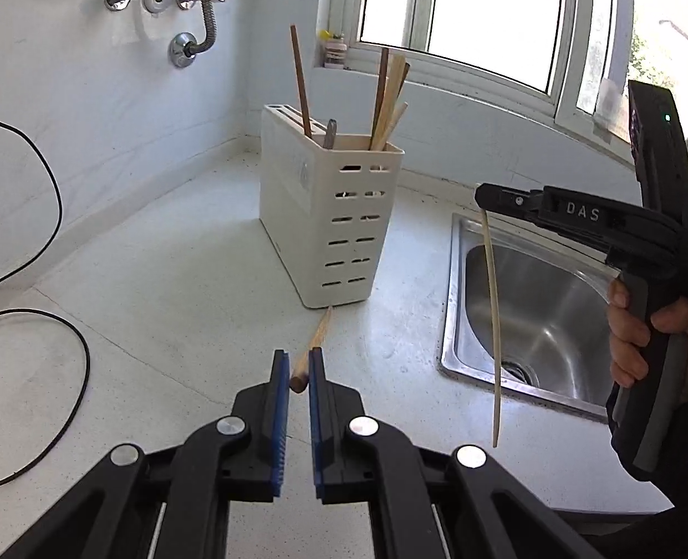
Q1. Can you tell how far point (455,125) is from the camera in inches?
A1. About 23.1 inches.

Q2. Let me know the depth of point (236,330). (Unit: inches)
A2. About 12.3 inches.

Q3. distance camera point (450,183)
(Unit: inches)
A3. About 25.5 inches.

Q4. In this picture, how far from the camera is point (372,298) in inches?
A4. About 15.1 inches.

Q5. How much is the distance from point (388,36) to point (450,183) in inches?
A5. About 13.9 inches.

Q6. how far apart point (236,330) and point (150,42)
(Unit: inches)
A6. About 17.3 inches.

Q7. ok so point (388,36) and point (469,542), which one is further away from the camera in this shot
A7. Point (388,36).

Q8. Report the depth value at point (150,42). (Unit: inches)
A8. About 13.8 inches.

